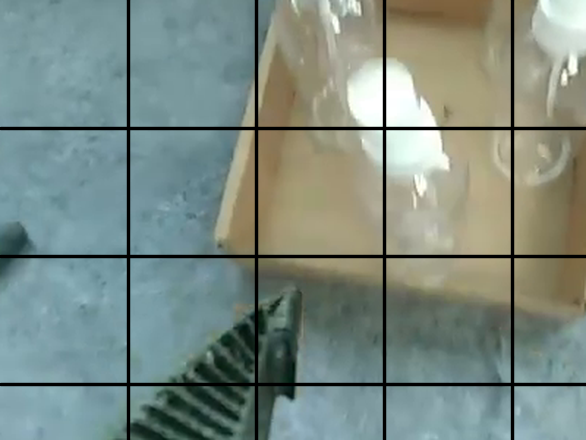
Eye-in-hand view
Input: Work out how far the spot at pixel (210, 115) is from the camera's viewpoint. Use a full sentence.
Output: Along the camera's viewing axis, the spot at pixel (210, 115) is 13.3 inches out.
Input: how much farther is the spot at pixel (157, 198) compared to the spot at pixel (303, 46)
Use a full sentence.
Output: The depth gap between the spot at pixel (303, 46) and the farther spot at pixel (157, 198) is 3.2 inches.
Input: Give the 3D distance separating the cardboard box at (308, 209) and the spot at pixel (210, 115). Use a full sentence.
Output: The distance from the cardboard box at (308, 209) to the spot at pixel (210, 115) is 2.9 inches.
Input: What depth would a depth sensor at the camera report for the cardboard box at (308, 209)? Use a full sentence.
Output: The photo places the cardboard box at (308, 209) at a depth of 12.3 inches.
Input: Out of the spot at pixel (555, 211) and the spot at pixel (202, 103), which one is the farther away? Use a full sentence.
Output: Out of the spot at pixel (555, 211) and the spot at pixel (202, 103), the one further from the camera is the spot at pixel (202, 103).
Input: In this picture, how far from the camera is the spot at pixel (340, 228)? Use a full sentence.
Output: Looking through the camera, the spot at pixel (340, 228) is about 12.0 inches away.
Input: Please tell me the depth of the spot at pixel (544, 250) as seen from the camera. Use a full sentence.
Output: The spot at pixel (544, 250) is at a depth of 11.1 inches.
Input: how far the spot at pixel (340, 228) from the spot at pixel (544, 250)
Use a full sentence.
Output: The vector from the spot at pixel (340, 228) to the spot at pixel (544, 250) has a length of 3.6 inches.
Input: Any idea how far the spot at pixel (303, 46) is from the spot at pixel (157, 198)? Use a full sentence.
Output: The straight-line distance between the spot at pixel (303, 46) and the spot at pixel (157, 198) is 4.7 inches.
